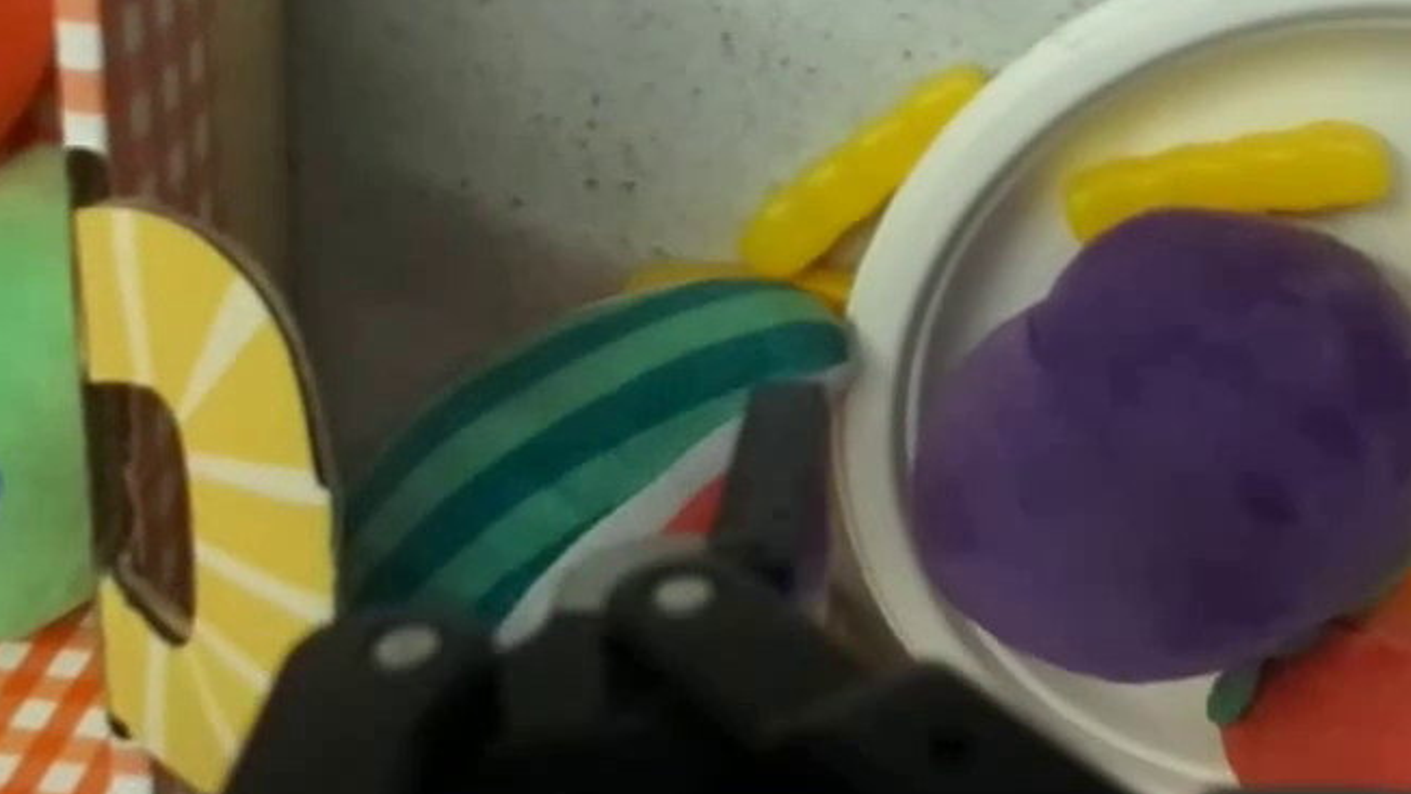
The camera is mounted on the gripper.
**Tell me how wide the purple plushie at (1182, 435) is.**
~8.3 centimeters

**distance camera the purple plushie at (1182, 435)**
~23.0 centimeters

